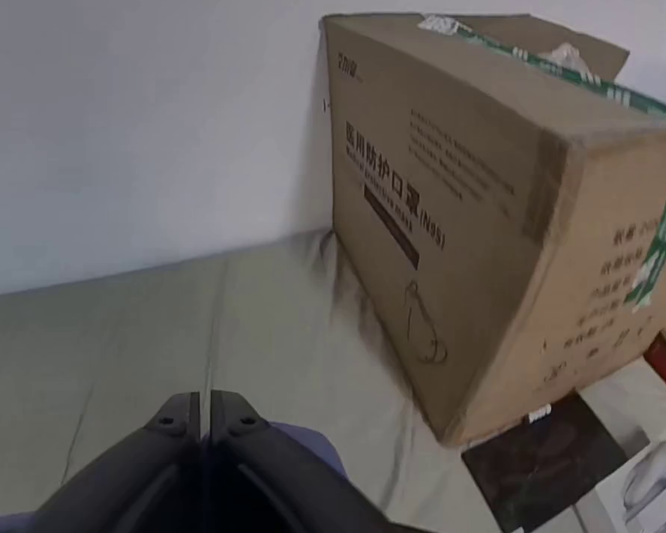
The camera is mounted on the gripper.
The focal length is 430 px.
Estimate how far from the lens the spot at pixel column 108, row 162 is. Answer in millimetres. 760 mm
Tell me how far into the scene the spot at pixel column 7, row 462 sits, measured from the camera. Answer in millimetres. 522 mm
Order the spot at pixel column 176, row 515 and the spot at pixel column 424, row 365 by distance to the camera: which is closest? The spot at pixel column 176, row 515
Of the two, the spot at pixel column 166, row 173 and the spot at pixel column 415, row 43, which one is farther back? The spot at pixel column 166, row 173
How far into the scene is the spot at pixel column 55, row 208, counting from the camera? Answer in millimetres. 771 mm
